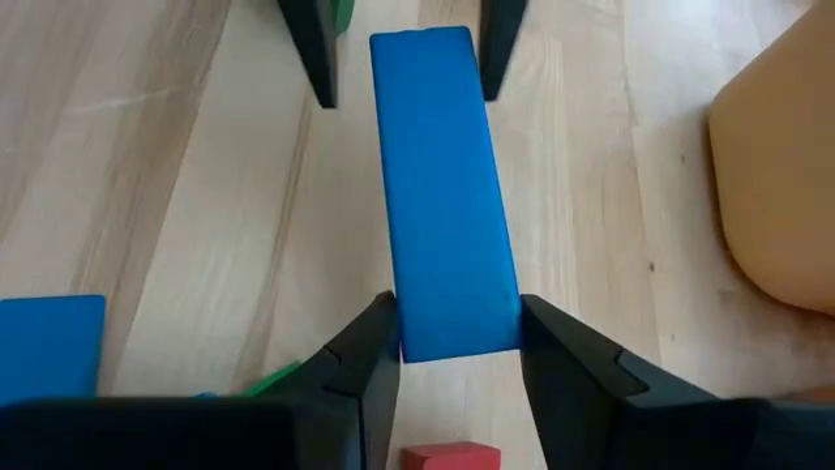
Q1. Would the blue slab near (459, 306) go between two walls 60 mm apart? Return JSON.
A1. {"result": true}

Q2. What's the camera's distance to the blue slab near (459, 306) (millimetres)? Return JSON.
A2. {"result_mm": 98}

